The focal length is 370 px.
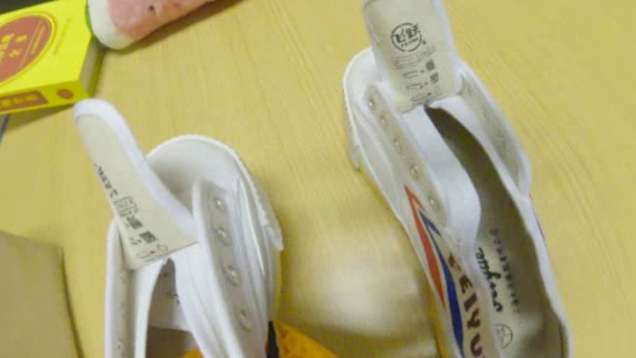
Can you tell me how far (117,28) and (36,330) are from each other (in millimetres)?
330

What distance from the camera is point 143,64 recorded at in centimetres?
33.6

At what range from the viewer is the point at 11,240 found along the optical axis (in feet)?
0.663

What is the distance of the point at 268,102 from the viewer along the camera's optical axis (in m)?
0.284

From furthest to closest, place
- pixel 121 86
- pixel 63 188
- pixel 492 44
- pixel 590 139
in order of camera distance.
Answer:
1. pixel 121 86
2. pixel 63 188
3. pixel 492 44
4. pixel 590 139

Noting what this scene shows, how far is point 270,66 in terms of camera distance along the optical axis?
29.8cm

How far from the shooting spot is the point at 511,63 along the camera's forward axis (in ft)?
0.826

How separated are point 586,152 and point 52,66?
1.598 feet

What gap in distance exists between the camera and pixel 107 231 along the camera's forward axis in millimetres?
262

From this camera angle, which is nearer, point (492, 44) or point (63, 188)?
point (492, 44)

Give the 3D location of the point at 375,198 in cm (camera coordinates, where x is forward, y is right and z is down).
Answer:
(23.1, 3.6, 1.4)

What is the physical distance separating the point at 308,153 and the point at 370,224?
0.236 ft

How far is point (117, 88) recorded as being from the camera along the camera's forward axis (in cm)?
33.0

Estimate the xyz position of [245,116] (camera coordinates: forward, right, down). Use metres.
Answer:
(0.283, -0.056, -0.056)

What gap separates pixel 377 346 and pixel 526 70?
24.6cm

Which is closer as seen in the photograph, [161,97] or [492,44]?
[492,44]

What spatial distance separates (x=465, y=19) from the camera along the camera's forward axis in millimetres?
278

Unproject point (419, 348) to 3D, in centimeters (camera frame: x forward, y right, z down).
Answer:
(18.0, 5.8, 10.6)

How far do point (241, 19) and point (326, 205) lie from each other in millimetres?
236

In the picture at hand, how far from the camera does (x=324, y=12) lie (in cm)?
31.3

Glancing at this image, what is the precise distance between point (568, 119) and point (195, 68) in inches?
12.55

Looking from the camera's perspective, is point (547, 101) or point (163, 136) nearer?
point (547, 101)

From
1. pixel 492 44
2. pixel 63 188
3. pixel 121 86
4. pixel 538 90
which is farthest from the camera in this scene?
pixel 121 86
